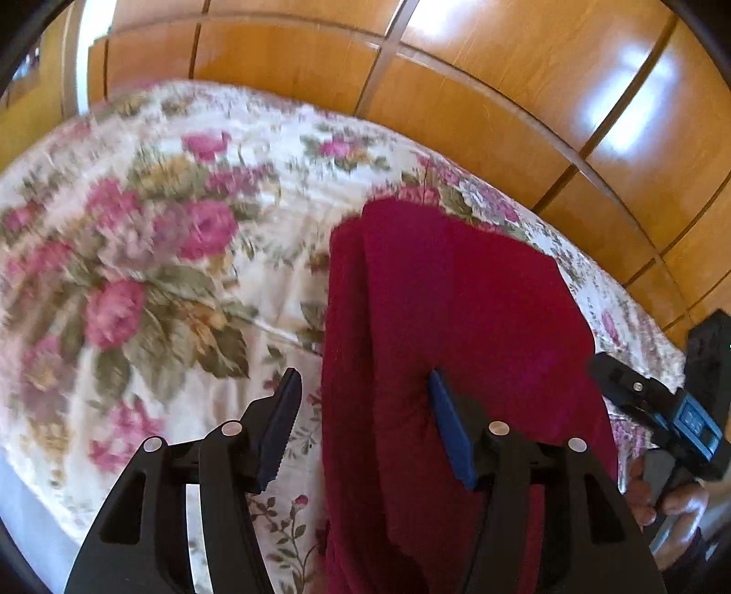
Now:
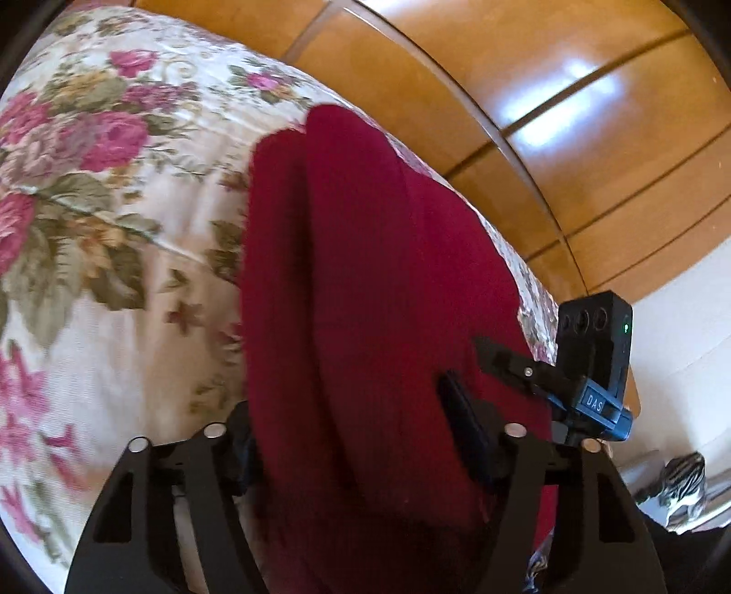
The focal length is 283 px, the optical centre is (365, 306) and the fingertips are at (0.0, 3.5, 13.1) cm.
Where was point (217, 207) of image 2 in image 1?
[306, 289]
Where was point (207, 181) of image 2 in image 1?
[295, 265]
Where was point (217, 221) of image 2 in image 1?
[306, 302]
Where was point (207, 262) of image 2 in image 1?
[299, 339]
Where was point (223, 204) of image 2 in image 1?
[311, 286]
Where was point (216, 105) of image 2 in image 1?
[295, 184]
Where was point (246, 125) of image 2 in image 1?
[325, 202]
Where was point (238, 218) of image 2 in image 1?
[325, 297]
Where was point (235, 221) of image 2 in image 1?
[322, 301]
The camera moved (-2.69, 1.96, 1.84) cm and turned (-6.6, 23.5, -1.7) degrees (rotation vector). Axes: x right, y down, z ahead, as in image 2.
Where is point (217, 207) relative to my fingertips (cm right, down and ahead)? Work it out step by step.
Match in image 1: (306, 289)
Lens distortion: too large to triangulate
Depth by eye ≈ 12.7 cm
Right of the camera ≈ -7.7 cm
Down from the camera ≈ -5.2 cm
Offset = (right, down, depth) − fingertips = (-7.7, -5.2, 12.7) − (0.0, 3.5, 13.1) = (-7.7, -8.7, -0.4) cm
Is that point where the fingertips would close? no
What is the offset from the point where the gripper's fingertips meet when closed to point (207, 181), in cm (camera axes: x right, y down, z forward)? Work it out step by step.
Match in image 1: (295, 265)
Lens distortion: too large to triangulate
Depth by eye ≈ 12.7 cm
Right of the camera ≈ -8.7 cm
Down from the camera ≈ -6.9 cm
Offset = (right, down, depth) − fingertips = (-8.7, -6.9, 12.7) − (0.0, 3.5, 13.1) = (-8.7, -10.4, -0.4) cm
Is that point where the fingertips would close? no
